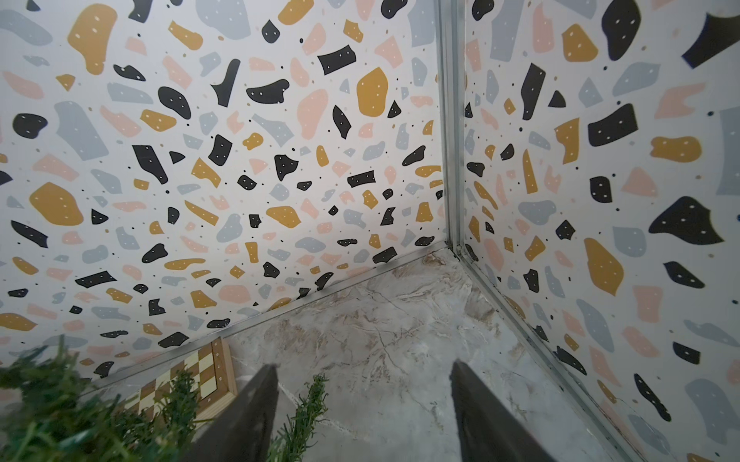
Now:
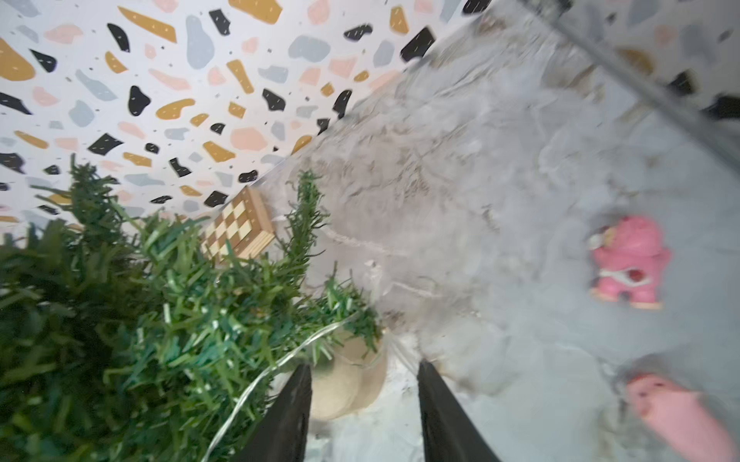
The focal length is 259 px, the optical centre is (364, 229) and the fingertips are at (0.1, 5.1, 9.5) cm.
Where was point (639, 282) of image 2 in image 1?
out of view
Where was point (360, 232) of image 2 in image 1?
[329, 409]
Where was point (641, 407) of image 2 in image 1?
out of view
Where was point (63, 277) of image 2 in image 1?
out of view
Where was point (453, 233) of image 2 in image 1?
[409, 424]
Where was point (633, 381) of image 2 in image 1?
out of view
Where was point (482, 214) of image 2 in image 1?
[431, 410]
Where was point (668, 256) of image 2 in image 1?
out of view
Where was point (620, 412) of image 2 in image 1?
out of view
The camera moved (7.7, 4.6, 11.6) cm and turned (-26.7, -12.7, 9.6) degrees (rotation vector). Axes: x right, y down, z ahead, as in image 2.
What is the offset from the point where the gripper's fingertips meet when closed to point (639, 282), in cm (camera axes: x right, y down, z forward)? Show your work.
In image 1: out of view, so can't triangulate
Depth ≈ 18.5 cm
Right of the camera ≈ 19.7 cm
Down from the camera ≈ 3.5 cm
Offset = (right, down, depth) - fingertips = (19.7, 3.5, 18.5) - (0.1, 5.1, 9.5) = (19.6, -1.6, 9.0) cm
If I closed now, would that point be between the fingertips? no
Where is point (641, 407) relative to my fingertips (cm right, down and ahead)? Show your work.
In image 1: out of view, so can't triangulate
Depth ≈ 17.0 cm
Right of the camera ≈ 18.2 cm
Down from the camera ≈ 10.9 cm
Offset = (right, down, depth) - fingertips = (18.2, 10.9, 17.0) - (0.1, 5.1, 9.5) = (18.1, 5.8, 7.5) cm
If I closed now, would that point be between the fingertips? no
